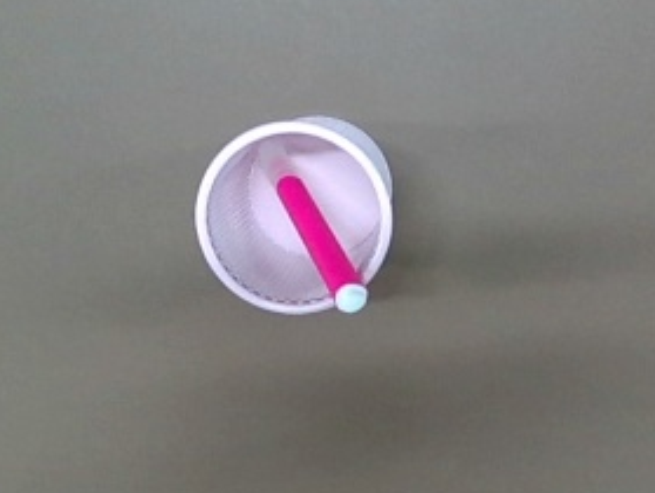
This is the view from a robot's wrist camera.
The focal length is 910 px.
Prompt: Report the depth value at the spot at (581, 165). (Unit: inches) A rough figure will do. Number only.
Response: 20

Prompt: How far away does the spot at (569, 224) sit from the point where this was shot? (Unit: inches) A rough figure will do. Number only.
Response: 20

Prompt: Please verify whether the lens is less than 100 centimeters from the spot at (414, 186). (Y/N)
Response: Y

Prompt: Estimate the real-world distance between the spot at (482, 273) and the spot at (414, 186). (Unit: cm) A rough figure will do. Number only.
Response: 6

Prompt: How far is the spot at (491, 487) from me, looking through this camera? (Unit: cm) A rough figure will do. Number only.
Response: 54

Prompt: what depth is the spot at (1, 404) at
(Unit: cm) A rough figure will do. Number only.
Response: 56

